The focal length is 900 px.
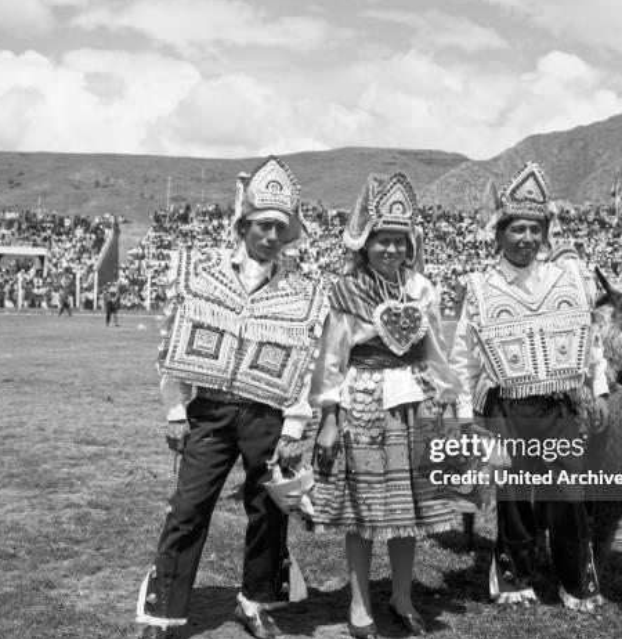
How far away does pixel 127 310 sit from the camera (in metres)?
44.8

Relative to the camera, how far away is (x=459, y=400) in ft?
15.5

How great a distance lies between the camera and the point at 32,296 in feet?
151

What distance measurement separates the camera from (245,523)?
6.80 meters

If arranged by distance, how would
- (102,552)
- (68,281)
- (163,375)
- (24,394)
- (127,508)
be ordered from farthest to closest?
(68,281), (24,394), (127,508), (102,552), (163,375)

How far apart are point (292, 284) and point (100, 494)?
379 centimetres

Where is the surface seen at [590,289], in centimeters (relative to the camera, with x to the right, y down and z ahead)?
(162, -17, 513)

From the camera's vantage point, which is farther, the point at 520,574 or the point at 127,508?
the point at 127,508

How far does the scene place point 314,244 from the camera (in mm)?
50279

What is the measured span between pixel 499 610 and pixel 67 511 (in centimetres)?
360

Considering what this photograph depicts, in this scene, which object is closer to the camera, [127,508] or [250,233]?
[250,233]

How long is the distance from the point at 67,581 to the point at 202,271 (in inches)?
84.9

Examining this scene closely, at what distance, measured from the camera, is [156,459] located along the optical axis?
9122 mm

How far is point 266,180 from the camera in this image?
451 centimetres

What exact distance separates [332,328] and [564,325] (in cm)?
137

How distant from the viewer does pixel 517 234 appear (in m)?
4.99

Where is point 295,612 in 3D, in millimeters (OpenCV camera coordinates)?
(-87, 1619, 4975)

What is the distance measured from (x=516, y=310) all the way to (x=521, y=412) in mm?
571

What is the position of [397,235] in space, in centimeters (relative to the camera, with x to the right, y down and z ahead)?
(45, -43, 460)

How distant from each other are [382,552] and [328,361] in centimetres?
208

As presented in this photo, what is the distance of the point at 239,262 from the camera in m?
4.62

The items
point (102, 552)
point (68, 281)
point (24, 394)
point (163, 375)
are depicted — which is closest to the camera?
point (163, 375)

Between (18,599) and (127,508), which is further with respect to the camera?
(127,508)
